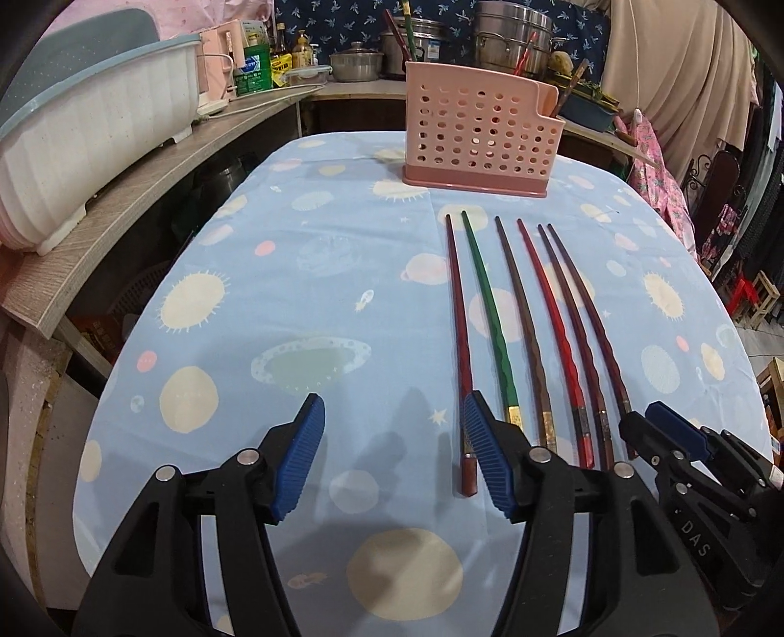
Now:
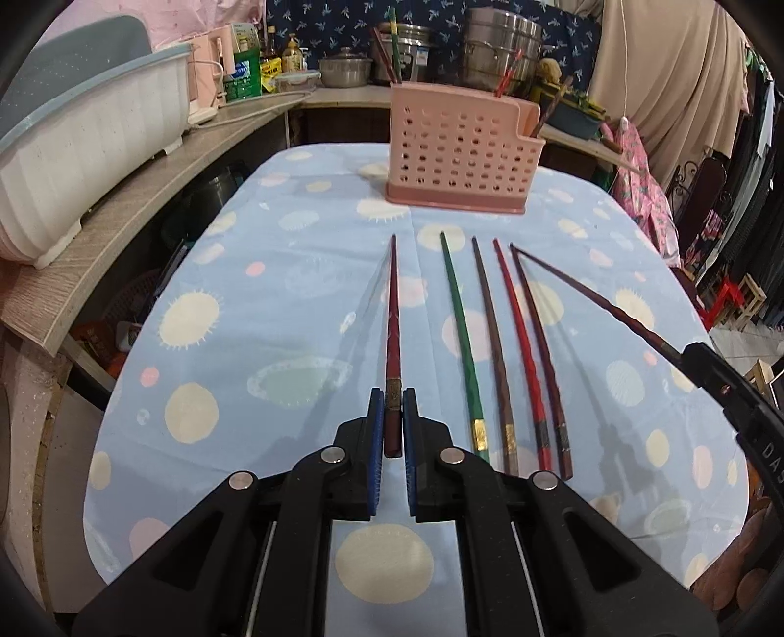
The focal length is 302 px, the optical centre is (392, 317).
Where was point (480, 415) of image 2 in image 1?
[515, 401]
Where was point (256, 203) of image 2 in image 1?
[267, 187]
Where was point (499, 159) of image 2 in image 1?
[519, 139]
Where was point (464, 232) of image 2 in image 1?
[486, 211]
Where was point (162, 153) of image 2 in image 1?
[171, 141]
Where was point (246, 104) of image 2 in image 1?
[257, 96]
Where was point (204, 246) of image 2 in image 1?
[212, 228]
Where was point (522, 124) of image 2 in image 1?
[541, 103]
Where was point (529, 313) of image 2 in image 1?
[561, 293]
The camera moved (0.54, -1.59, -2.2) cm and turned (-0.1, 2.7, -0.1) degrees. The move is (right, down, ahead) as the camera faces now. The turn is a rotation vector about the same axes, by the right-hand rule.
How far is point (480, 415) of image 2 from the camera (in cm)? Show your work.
Same point in image 1: (515, 401)
Lens distortion: too large to triangulate
Depth ≈ 18.4 cm
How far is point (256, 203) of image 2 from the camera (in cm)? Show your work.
Same point in image 1: (267, 187)
Lens distortion: too large to triangulate
Depth ≈ 33.6 cm
